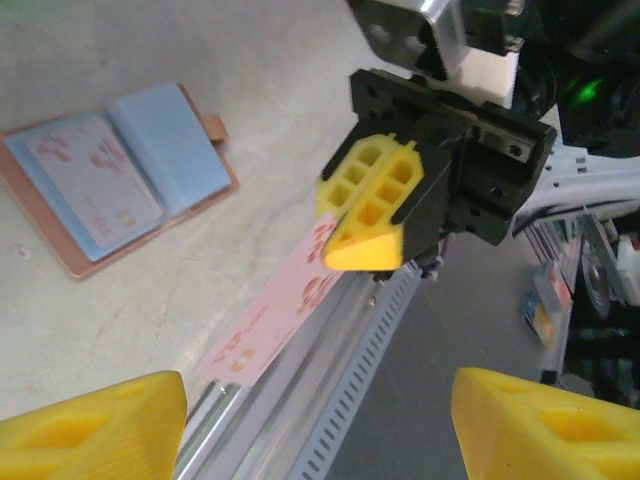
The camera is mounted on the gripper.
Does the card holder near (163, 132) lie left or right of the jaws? Left
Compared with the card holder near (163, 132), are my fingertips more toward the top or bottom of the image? Bottom
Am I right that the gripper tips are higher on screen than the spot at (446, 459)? Yes
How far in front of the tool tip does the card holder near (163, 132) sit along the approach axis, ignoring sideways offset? 253 mm
